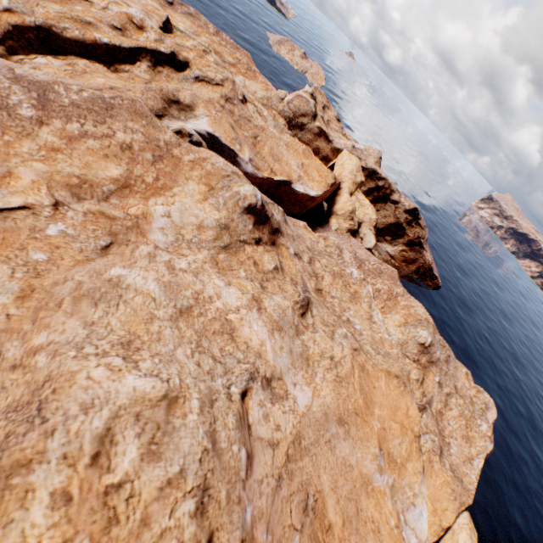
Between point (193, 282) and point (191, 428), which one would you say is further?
point (193, 282)

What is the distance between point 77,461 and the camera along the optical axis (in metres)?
8.10

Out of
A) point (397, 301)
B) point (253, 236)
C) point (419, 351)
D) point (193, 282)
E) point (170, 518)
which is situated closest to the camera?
point (170, 518)

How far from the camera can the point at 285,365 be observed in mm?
16094

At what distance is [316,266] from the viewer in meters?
26.4

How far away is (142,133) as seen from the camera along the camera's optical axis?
19.4m

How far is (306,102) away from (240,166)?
3233 centimetres

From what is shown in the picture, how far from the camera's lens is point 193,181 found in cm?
2088

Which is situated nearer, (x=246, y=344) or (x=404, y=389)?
(x=246, y=344)

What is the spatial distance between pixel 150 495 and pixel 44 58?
31520 millimetres

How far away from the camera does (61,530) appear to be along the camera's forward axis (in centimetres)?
742

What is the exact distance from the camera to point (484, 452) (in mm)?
29547

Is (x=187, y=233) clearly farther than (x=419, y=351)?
No

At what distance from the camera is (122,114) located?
18906mm

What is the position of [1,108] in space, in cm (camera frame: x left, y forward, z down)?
(1412, 1419, -853)

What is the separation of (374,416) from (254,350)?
910 cm

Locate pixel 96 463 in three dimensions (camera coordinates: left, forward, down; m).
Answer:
(5.39, 8.36, 5.92)

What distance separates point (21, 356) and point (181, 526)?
8.17 meters

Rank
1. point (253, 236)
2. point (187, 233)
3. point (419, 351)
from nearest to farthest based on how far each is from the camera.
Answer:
point (187, 233)
point (253, 236)
point (419, 351)

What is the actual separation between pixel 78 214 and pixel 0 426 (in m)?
10.3

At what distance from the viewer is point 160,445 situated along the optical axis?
952cm

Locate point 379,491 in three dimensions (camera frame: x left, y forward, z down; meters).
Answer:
(-6.09, 15.28, 12.39)

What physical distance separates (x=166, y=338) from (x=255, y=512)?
8.01 m
